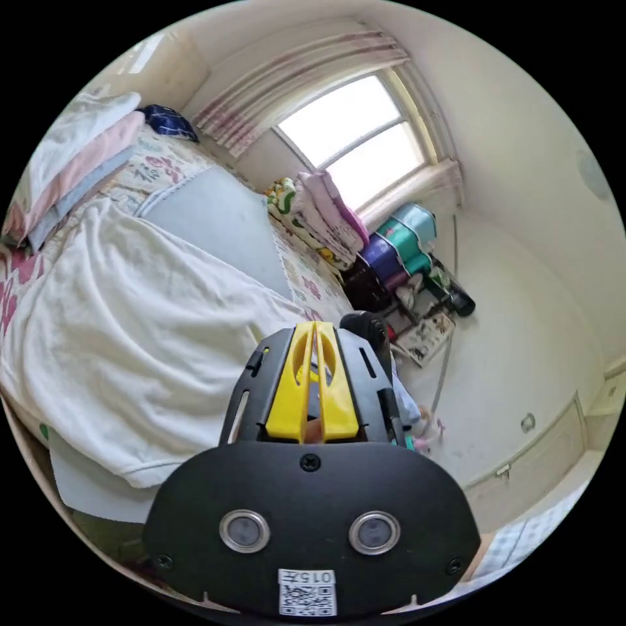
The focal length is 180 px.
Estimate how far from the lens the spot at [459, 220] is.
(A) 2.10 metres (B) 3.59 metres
(A)
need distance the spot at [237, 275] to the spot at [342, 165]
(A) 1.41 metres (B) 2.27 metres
(B)
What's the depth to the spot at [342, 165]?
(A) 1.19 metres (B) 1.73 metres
(B)
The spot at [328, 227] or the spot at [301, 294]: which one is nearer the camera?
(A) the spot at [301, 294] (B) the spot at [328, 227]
(A)
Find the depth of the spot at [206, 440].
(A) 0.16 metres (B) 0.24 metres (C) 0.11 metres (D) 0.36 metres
(A)
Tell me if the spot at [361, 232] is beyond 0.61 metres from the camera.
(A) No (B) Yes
(B)
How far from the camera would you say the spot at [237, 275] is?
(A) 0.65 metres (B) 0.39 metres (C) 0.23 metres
(B)
